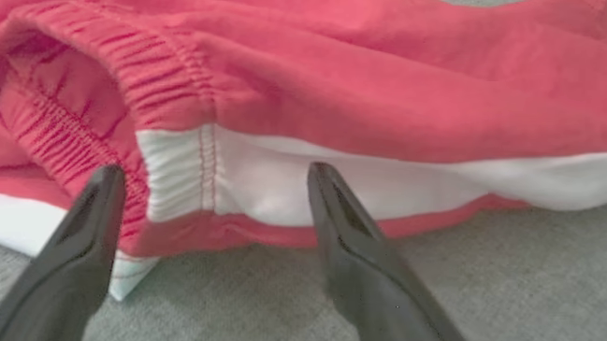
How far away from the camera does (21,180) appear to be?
0.138 metres

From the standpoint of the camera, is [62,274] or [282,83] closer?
[62,274]

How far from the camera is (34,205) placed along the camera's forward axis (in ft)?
0.436

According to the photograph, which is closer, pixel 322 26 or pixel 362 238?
pixel 362 238

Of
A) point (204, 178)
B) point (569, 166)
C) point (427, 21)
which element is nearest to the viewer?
point (204, 178)

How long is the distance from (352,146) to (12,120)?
0.105 m

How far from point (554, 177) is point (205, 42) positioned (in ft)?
0.339

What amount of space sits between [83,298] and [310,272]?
0.079 metres

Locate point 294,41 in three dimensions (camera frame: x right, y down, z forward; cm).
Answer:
(-0.2, -3.5, 12.3)

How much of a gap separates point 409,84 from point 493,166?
0.101ft

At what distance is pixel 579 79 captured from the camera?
0.594 feet

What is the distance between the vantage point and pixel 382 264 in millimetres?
82

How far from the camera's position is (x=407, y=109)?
0.122m

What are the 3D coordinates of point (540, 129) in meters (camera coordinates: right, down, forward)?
(0.063, -0.011, 0.136)

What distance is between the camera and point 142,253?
0.366 ft

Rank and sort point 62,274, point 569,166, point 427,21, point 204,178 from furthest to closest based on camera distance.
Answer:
point 427,21 → point 569,166 → point 204,178 → point 62,274

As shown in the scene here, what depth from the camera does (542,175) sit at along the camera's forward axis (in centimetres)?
13.9

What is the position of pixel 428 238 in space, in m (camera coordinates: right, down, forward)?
(0.039, 0.022, 0.158)

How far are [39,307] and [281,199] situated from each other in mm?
65

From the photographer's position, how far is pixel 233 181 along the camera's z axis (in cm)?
11.2

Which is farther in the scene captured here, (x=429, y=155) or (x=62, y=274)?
(x=429, y=155)

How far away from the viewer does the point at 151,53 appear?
10.0cm
